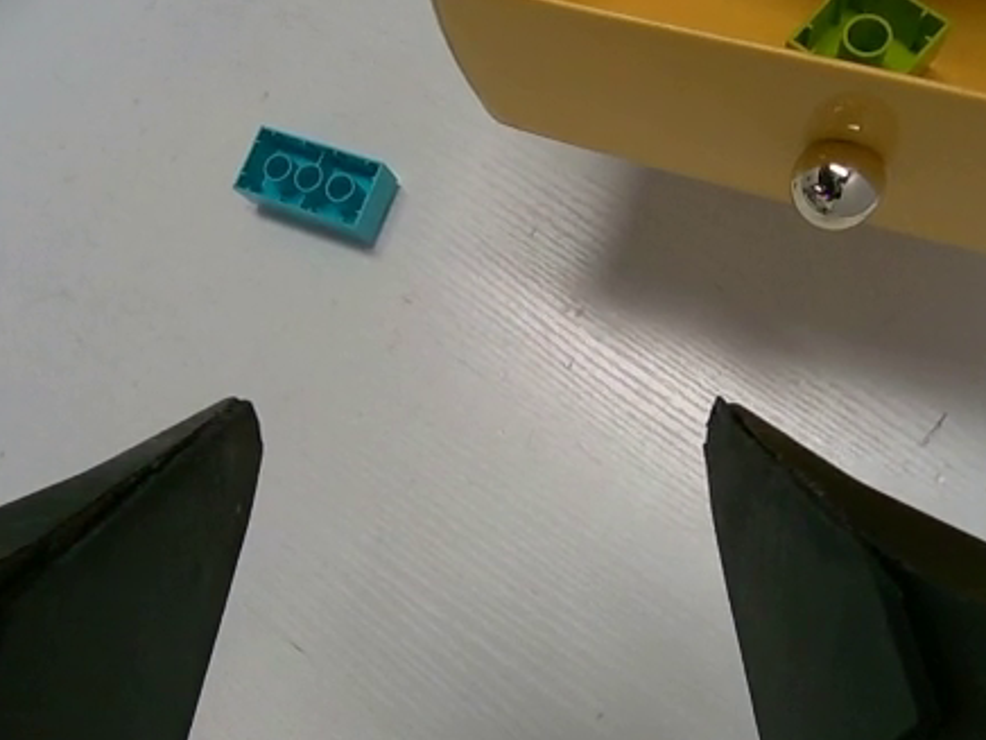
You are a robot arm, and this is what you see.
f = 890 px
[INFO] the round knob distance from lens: 215 mm
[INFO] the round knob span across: 21 mm
